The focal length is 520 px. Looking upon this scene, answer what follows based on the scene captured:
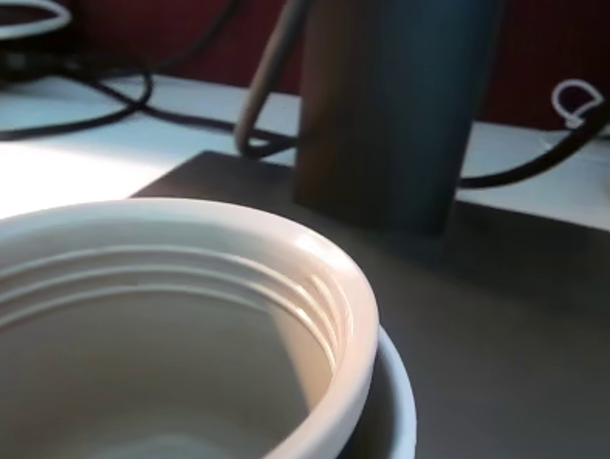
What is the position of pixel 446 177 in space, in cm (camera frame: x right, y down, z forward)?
(5.9, -2.2, 22.1)

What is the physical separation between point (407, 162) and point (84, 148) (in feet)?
0.66

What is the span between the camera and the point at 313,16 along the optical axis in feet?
0.68

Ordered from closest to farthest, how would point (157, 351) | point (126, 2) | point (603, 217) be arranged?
1. point (157, 351)
2. point (603, 217)
3. point (126, 2)

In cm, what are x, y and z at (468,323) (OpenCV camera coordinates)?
(5.6, 3.2, 18.0)

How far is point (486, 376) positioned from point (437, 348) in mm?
17

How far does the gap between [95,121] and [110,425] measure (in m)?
0.26

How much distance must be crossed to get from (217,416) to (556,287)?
13.9 centimetres

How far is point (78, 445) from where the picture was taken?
5.08 inches

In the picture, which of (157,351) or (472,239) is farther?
(472,239)

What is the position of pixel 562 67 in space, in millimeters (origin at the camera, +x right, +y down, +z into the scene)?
(179, -112, 369)

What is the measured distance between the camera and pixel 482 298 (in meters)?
0.19

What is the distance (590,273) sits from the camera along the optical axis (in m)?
0.21

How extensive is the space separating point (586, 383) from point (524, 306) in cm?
3.7

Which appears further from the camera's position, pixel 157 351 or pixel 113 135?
pixel 113 135

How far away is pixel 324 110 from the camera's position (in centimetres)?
22.3

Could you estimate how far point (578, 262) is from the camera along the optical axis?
0.22 m

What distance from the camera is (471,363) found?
16.3 cm

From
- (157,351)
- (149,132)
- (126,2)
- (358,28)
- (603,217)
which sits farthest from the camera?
(126,2)

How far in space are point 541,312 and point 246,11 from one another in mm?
338

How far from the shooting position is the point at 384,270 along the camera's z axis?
0.21 m

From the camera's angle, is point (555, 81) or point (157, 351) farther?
point (555, 81)

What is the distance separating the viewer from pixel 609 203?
28.1 centimetres
